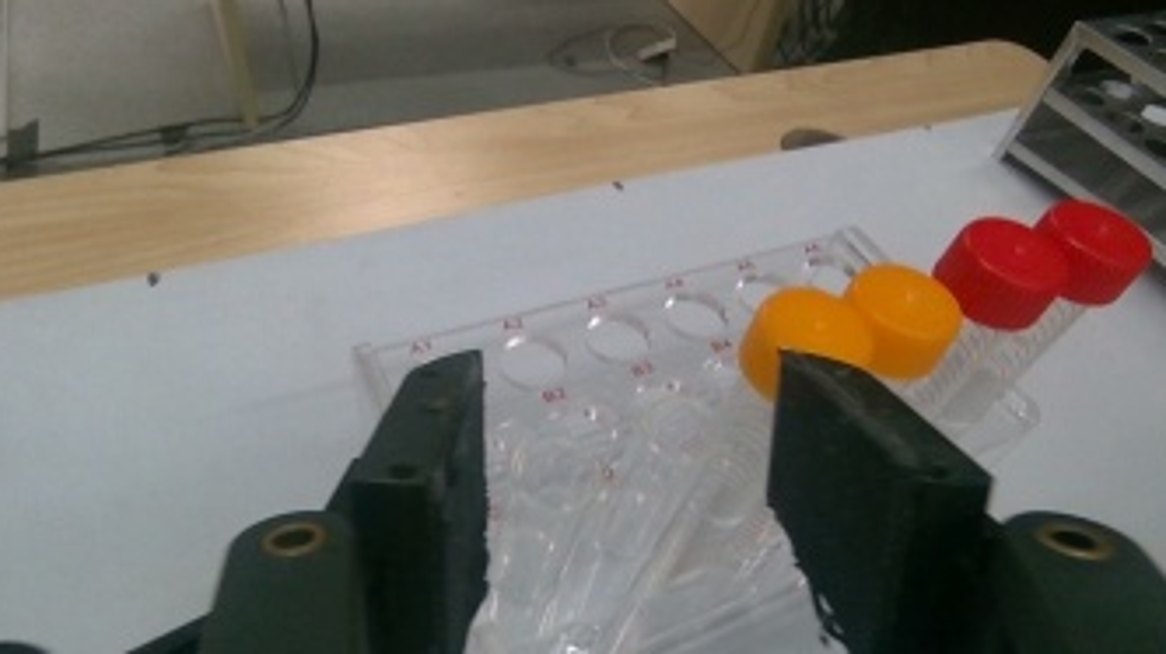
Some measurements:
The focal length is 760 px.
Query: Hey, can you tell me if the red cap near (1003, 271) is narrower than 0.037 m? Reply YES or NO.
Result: YES
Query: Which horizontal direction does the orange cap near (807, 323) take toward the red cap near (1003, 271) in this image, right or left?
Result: Right
